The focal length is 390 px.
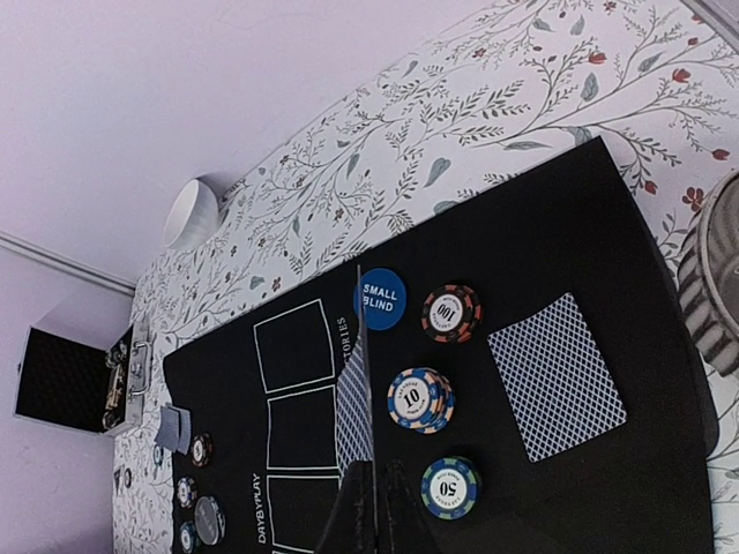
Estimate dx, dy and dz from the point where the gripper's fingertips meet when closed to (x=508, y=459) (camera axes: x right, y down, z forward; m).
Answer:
(0.080, 0.058, 0.114)

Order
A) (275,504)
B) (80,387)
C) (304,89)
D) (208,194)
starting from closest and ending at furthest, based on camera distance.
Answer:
(275,504)
(304,89)
(208,194)
(80,387)

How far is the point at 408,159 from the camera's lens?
35.6cm

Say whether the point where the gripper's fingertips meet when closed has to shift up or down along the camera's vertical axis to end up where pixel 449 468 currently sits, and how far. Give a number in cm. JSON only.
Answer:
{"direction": "down", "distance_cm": 6.6}

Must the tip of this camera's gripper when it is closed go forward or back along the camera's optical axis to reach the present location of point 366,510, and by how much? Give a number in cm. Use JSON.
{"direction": "back", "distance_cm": 2.3}

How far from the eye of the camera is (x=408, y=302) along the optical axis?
29.6 cm

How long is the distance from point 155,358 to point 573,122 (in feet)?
2.328

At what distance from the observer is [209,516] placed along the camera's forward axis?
36.9 cm

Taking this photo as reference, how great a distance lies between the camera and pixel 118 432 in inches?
25.43

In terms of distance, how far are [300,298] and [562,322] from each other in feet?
0.768

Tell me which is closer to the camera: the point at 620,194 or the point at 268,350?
the point at 620,194

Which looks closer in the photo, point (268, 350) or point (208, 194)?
point (268, 350)

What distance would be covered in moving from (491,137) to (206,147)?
0.426m

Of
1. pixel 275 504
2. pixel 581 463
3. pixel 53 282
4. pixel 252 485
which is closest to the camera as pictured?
pixel 581 463

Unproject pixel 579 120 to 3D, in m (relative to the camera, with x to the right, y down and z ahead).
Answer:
(0.154, -0.114, 0.250)

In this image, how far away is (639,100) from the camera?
0.219 meters

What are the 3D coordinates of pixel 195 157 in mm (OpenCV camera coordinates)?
(-272, -181, 550)

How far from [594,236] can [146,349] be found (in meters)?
0.734

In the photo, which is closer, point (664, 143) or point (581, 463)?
point (581, 463)

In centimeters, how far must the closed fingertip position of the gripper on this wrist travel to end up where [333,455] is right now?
22.4

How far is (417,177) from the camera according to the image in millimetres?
341

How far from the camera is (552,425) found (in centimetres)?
19.7

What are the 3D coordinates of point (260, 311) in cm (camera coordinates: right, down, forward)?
(-11.6, 3.8, 39.9)

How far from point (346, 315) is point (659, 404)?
0.794ft

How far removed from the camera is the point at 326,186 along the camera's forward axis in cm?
43.0

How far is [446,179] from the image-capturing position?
31.8 cm

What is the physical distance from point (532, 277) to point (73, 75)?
1.923 ft
